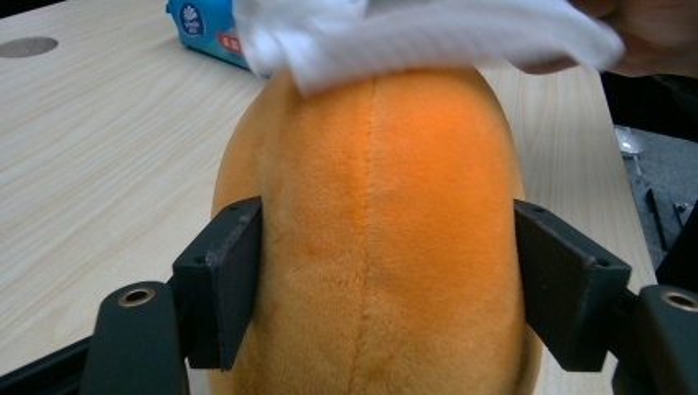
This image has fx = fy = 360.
the plush toy at [379, 206] distance from viewpoint: 7.2 centimetres
excess range of the spot at pixel [107, 32] relative to the spot at pixel [489, 351]: 29.5 centimetres
the spot at pixel [562, 282] camera depth: 7.4 centimetres
